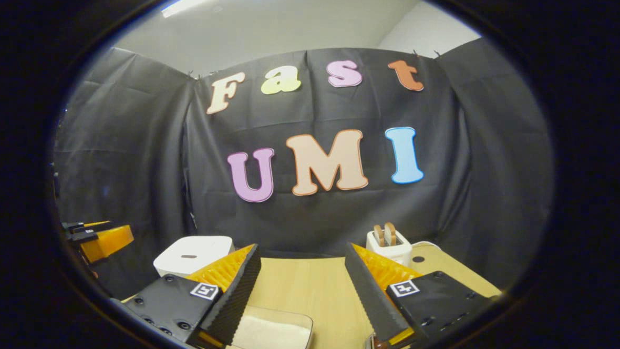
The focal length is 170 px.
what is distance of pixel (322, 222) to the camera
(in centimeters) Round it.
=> Roughly 80 centimeters from the viewpoint.
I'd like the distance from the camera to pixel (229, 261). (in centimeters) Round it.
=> Looks like 11 centimeters.
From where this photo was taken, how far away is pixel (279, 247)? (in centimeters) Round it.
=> Its depth is about 83 centimeters.
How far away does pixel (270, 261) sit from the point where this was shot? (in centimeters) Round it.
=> Somewhere near 66 centimeters.
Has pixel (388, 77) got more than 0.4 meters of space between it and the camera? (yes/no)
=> yes
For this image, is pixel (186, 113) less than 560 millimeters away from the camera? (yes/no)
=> no
